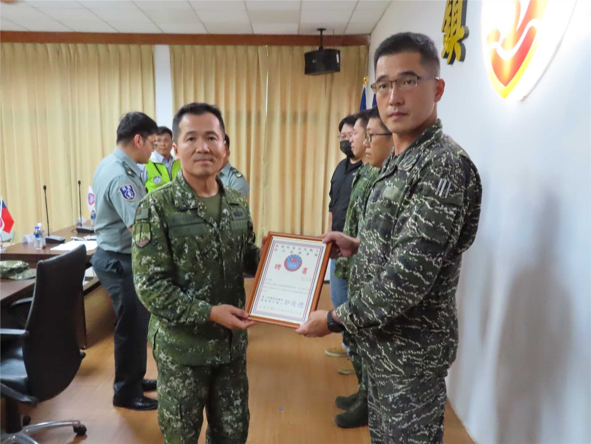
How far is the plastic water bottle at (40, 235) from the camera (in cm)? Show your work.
Edges: (38, 223), (41, 248)
True span ≈ 19.5 cm
Span in the image = sqrt((41 - 38)^2 + (248 - 223)^2) = 25 px
Focal length ≈ 420 px
Depth = focal length * true span / span in the image = 420 * 19.5 / 25 = 327.6 cm
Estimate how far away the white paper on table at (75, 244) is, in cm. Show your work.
Edges: (51, 248), (96, 247)
True span ≈ 33.6 cm
Span in the image = sqrt((96 - 51)^2 + (248 - 247)^2) = 45 px
Depth = focal length * true span / span in the image = 420 * 33.6 / 45 = 313.6 cm
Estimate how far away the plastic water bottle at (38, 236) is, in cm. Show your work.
Edges: (38, 223), (41, 249)
True span ≈ 19.2 cm
Span in the image = sqrt((41 - 38)^2 + (249 - 223)^2) = 26 px
Depth = focal length * true span / span in the image = 420 * 19.2 / 26 = 310.2 cm
